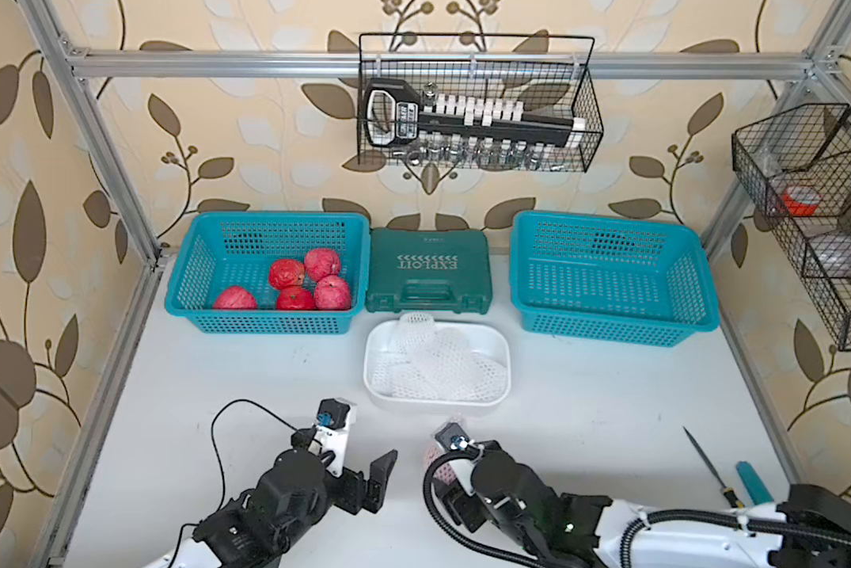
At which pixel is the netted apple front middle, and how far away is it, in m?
(285, 273), 1.117 m
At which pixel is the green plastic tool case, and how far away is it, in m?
(409, 270), 1.134 m
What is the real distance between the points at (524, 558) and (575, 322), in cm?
51.2
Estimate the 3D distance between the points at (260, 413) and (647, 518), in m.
0.432
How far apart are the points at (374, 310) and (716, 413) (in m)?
0.622
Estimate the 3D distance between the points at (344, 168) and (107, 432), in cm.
62.7
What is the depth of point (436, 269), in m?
1.135
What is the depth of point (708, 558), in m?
0.503
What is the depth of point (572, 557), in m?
0.608
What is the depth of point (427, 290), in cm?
112.7
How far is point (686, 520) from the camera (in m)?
0.538
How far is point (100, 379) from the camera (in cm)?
109.6
